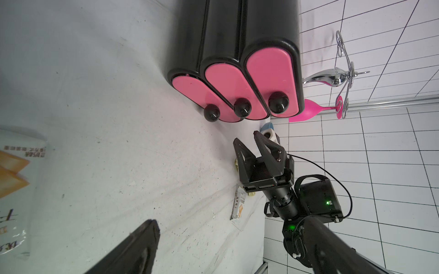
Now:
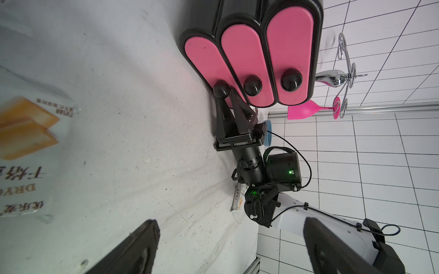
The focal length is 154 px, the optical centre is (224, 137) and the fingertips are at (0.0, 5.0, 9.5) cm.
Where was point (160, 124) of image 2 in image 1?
[145, 145]
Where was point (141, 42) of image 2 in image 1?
[119, 69]
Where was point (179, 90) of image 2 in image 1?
[164, 108]
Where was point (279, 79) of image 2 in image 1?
[267, 100]
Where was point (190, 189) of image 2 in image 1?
[182, 205]
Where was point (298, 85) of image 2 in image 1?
[285, 106]
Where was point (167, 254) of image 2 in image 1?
[158, 271]
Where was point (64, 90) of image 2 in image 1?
[37, 130]
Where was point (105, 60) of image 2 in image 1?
[81, 93]
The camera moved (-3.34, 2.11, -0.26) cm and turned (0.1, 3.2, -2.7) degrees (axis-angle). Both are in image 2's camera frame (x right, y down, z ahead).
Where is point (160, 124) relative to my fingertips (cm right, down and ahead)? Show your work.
Same point in image 1: (145, 145)
Lens distortion: small
With the camera's turn undone = (145, 145) rotated by (-0.1, -3.2, 2.7) degrees = (133, 141)
Disparity in x = 133 − 160 = -27 px
Pixels from centre = 133 − 224 = -91 px
Depth = (focal length × move right − pixels from centre × move ahead) / disparity = (154 × (-3.34) − (-91) × (-0.26)) / (-27) = (-514.36 − 23.66) / (-27) = -538.02 / (-27) = 19.9 cm
Right of the camera ≈ -8.3 cm
Down from the camera ≈ -1.5 cm
From the fingertips = (right, down, depth) − fingertips = (-8.3, -1.5, 19.9) − (0.0, 5.0, 9.5) = (-8.3, -6.5, 10.4) cm
Is that point where the fingertips would close? no
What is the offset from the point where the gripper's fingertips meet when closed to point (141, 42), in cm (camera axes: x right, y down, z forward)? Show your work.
Same point in image 1: (119, 69)
Lens distortion: small
With the camera's turn undone = (119, 69) rotated by (-0.1, -3.2, 2.7) degrees = (110, 61)
Disparity in x = 110 − 141 = -31 px
Pixels from centre = 110 − 224 = -114 px
Depth = (focal length × move right − pixels from centre × move ahead) / disparity = (154 × (-3.34) − (-114) × (-0.26)) / (-31) = (-514.36 − 29.64) / (-31) = -544 / (-31) = 17.5 cm
Right of the camera ≈ -9.5 cm
Down from the camera ≈ -10.1 cm
From the fingertips = (right, down, depth) − fingertips = (-9.5, -10.1, 17.5) − (0.0, 5.0, 9.5) = (-9.5, -15.1, 8.0) cm
Is that point where the fingertips would close? no
